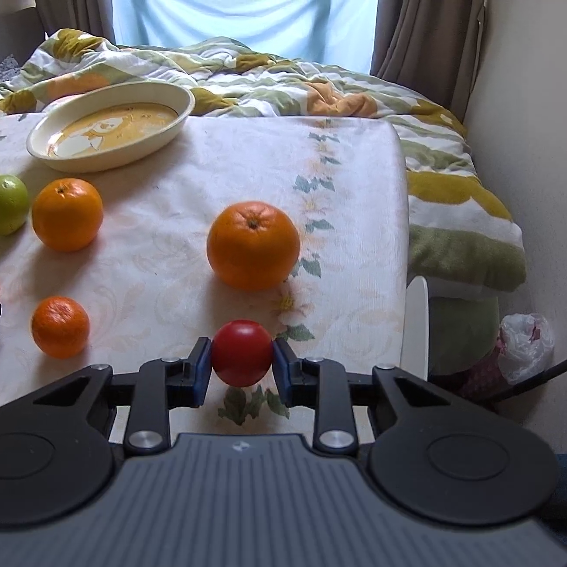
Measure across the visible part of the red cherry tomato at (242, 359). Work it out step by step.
Real span ≈ 2.9 cm
Endpoints: (242, 319), (242, 387)
Span in the image = 387 − 319 = 68 px
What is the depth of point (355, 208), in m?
0.252
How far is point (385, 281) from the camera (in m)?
0.197
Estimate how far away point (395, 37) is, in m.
0.921
